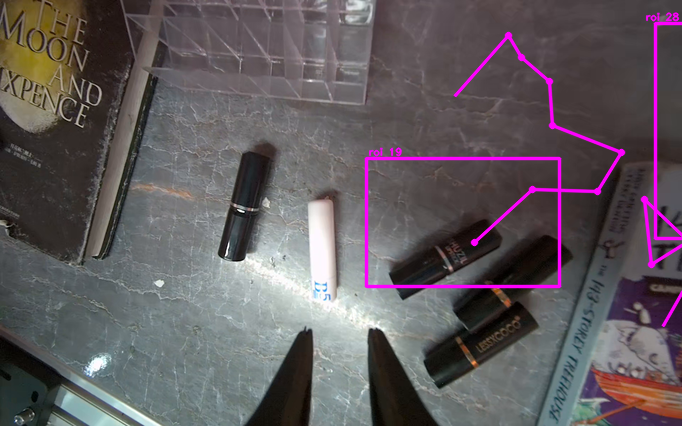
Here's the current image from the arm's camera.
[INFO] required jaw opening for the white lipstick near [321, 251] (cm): 1.9
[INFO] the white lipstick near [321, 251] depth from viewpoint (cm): 17.1
